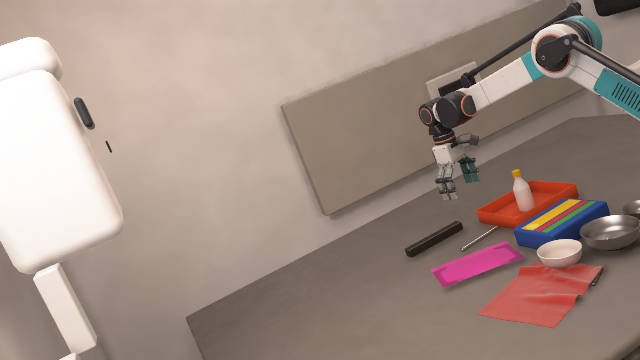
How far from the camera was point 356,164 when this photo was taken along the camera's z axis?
2515 mm

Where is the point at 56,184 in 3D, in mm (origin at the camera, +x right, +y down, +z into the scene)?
(-559, 10, 1138)

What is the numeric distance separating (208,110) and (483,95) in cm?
132.2

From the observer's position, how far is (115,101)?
7.230 ft

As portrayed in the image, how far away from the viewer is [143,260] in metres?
2.273

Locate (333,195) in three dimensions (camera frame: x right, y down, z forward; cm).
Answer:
(6.2, 7.2, 248.1)

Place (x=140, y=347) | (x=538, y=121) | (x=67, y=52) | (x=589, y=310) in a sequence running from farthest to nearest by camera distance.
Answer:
(x=538, y=121)
(x=140, y=347)
(x=67, y=52)
(x=589, y=310)

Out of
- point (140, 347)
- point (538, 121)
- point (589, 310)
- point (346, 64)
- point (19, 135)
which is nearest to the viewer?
point (19, 135)

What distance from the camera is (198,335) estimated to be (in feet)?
6.479

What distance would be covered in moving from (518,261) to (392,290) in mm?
396

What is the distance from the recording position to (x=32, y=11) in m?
2.081

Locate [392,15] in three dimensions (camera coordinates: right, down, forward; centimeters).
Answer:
(35.7, -81.1, 264.1)

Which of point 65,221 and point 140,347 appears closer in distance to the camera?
point 65,221

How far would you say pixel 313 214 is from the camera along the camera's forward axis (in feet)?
8.336

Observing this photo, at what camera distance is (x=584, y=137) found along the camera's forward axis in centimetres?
249.3

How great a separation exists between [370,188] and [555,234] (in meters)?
1.109

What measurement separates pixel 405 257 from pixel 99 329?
1.302 m

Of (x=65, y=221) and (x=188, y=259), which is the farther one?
(x=188, y=259)

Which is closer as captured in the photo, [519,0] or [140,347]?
[140,347]

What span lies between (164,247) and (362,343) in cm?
115.0

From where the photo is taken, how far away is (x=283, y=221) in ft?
8.165

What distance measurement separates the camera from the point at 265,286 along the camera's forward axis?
220.3cm

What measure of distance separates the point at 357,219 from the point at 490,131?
84.5 centimetres
